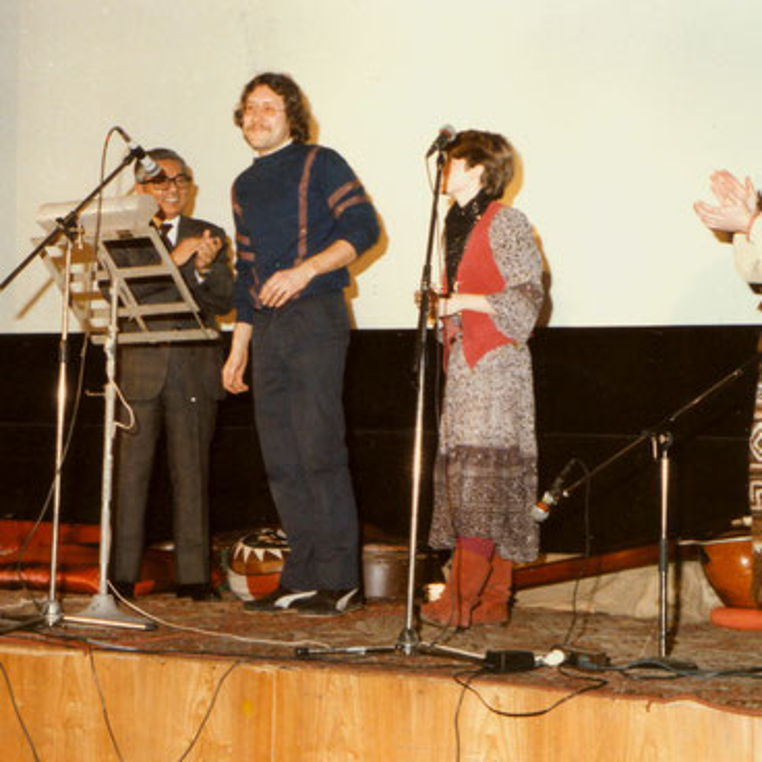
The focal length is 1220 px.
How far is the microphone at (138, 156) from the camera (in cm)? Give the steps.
Opposite edges: (117, 125), (145, 180)
Physical size parallel to the image plane ≈ 16.4 cm
Size in pixels = √((145 - 117)² + (180 - 125)²) = 62 px
Depth = focal length × physical size / size in pixels = 1220 × 16.4 / 62 = 322.7 cm
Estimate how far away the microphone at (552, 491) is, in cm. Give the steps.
Opposite edges: (577, 463), (534, 518)
Physical size parallel to the image plane ≈ 17.7 cm
Size in pixels = √((577 - 534)² + (518 - 463)²) = 70 px
Depth = focal length × physical size / size in pixels = 1220 × 17.7 / 70 = 308.5 cm
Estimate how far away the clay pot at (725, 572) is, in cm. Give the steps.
Opposite edges: (731, 535), (731, 607)
Physical size parallel to the image plane ≈ 24.6 cm
Size in pixels = 607 - 535 = 72 px
Depth = focal length × physical size / size in pixels = 1220 × 24.6 / 72 = 416.8 cm
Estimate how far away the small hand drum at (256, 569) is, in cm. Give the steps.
Opposite edges: (256, 530), (256, 598)
Physical size parallel to the image plane ≈ 25.4 cm
Size in pixels = 598 - 530 = 68 px
Depth = focal length × physical size / size in pixels = 1220 × 25.4 / 68 = 455.7 cm
